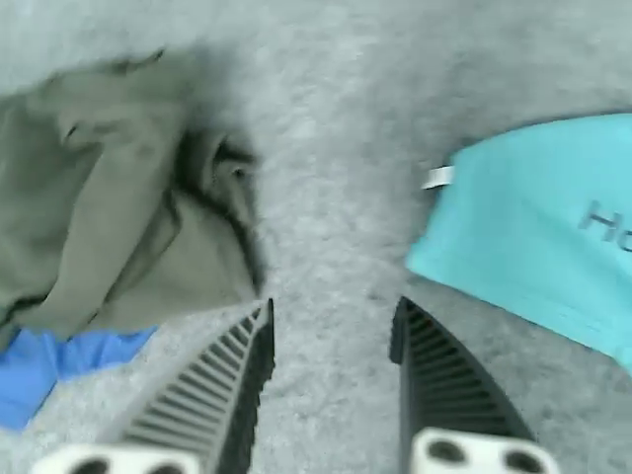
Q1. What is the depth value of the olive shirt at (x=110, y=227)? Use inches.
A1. Approx. 8.2 in.

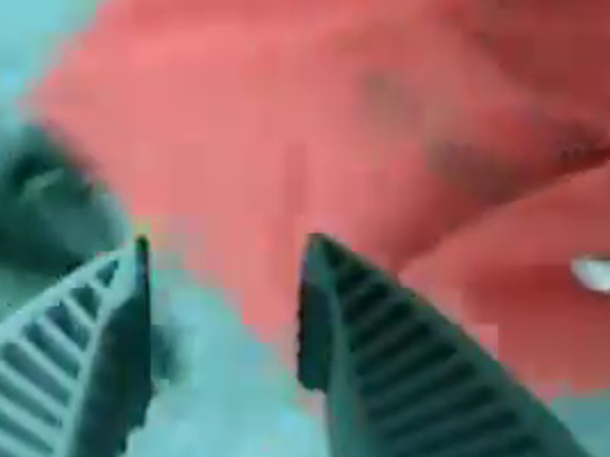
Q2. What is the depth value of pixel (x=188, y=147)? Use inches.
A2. Approx. 11.9 in.

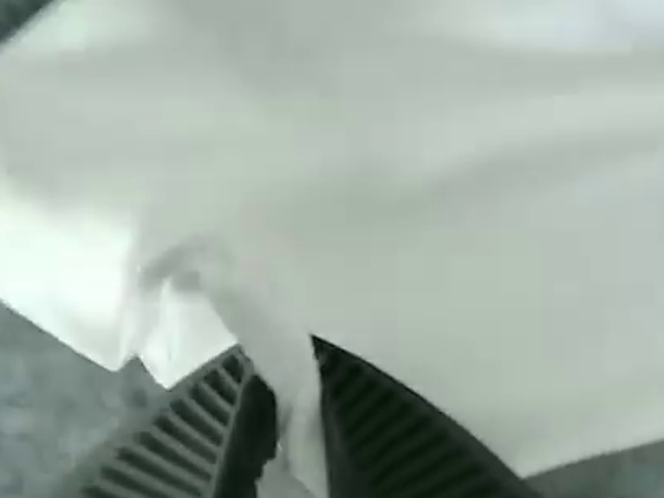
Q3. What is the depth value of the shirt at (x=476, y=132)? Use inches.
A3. Approx. 5.9 in.

